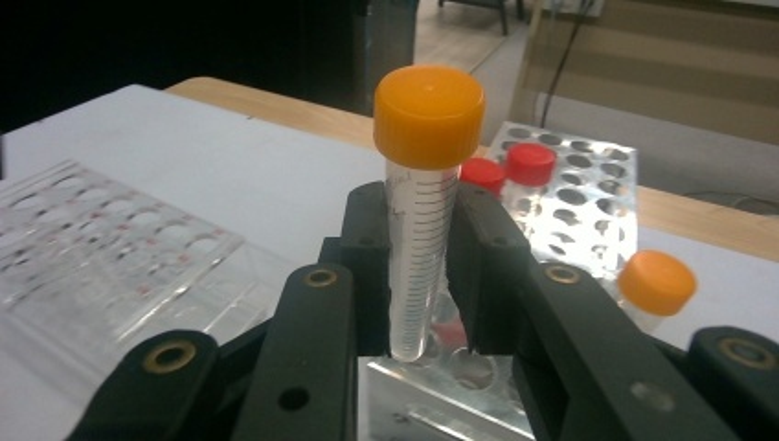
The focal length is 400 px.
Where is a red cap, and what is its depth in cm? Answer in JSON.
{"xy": [531, 158], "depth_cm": 17.0}
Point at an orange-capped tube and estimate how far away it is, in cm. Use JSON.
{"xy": [429, 103], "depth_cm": 6.6}
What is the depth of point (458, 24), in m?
3.330
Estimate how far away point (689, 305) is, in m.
0.285
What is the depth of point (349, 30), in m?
1.397
